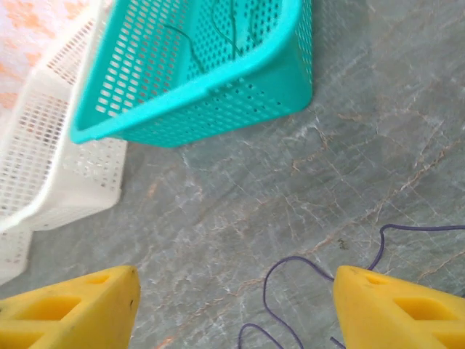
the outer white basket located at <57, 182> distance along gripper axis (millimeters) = 187
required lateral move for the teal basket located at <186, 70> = left
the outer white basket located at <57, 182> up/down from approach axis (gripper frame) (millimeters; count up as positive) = -63
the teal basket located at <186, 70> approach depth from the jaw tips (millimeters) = 348
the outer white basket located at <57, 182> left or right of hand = left
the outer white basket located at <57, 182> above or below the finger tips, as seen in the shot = above
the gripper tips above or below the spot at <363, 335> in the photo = above
